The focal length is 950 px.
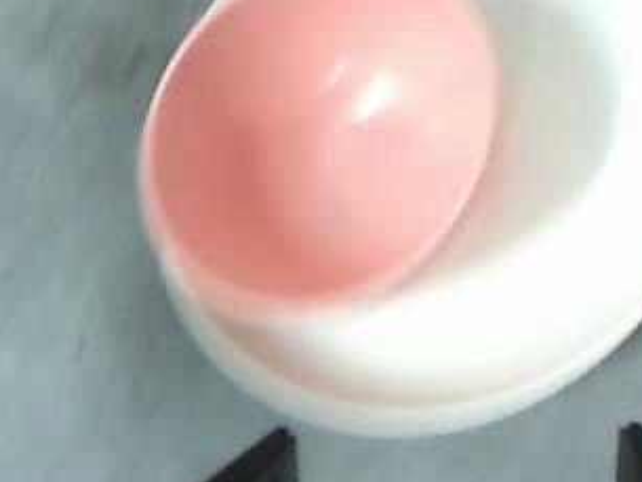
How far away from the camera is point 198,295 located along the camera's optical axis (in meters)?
0.339

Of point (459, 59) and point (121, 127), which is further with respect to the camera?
point (121, 127)

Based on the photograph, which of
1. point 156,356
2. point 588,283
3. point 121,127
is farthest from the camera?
point 121,127

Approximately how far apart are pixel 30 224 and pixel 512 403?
8.87 inches

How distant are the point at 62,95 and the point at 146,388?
0.138 m

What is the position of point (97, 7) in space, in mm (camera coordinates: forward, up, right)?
(428, 101, -95)

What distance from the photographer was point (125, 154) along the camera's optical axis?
1.310 feet

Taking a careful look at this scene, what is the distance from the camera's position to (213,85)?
1.069 ft

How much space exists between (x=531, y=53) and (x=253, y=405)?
158 mm

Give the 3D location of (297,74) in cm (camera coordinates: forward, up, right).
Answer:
(33.6, 5.8, -0.8)

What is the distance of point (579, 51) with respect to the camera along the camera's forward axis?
316 mm

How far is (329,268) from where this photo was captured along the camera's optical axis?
319mm

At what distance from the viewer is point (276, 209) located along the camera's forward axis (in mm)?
337

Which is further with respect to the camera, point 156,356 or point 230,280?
point 156,356

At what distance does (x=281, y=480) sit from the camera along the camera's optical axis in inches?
4.51

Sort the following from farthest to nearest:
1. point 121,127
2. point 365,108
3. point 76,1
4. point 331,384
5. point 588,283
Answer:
point 76,1 > point 121,127 > point 365,108 > point 331,384 > point 588,283

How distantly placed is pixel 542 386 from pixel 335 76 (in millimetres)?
133

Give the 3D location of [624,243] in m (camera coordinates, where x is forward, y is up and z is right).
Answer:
(0.288, -0.001, 0.094)

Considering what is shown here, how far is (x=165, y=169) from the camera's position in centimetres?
31.6

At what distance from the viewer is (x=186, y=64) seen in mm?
320

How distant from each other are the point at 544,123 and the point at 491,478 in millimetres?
119

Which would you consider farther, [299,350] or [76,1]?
[76,1]

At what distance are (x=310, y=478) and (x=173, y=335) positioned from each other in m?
0.079
